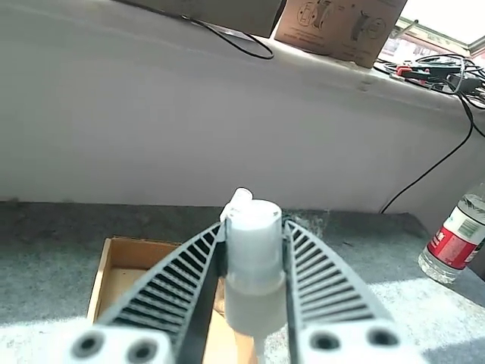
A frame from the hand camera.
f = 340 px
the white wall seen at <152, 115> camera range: 17 inches
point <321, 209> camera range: 26 inches
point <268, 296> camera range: 5 inches
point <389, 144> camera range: 25 inches
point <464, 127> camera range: 27 inches
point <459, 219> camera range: 21 inches
